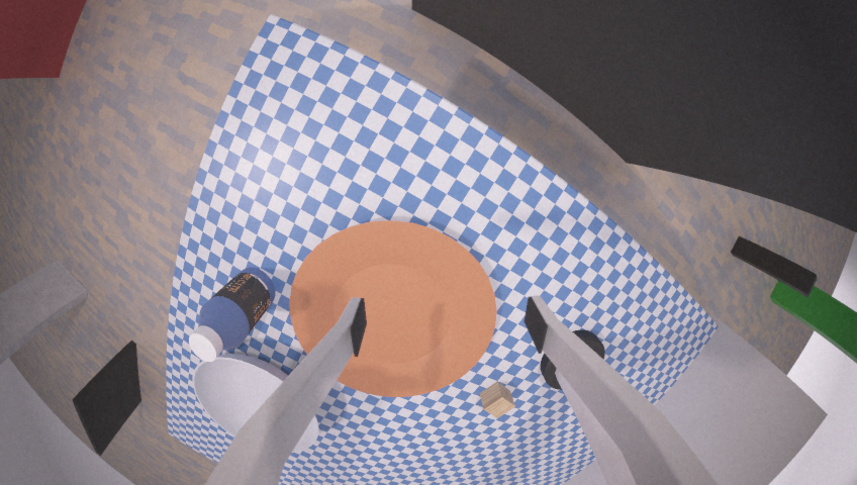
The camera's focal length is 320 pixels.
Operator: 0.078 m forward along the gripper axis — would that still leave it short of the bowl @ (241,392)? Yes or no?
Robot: yes
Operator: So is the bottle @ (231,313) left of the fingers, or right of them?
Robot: left
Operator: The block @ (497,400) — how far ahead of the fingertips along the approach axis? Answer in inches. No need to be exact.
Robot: 5 in
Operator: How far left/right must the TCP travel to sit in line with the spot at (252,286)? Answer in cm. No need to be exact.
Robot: left 19 cm
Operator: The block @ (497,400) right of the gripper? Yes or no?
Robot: yes
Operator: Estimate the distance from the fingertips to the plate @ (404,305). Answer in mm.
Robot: 189 mm
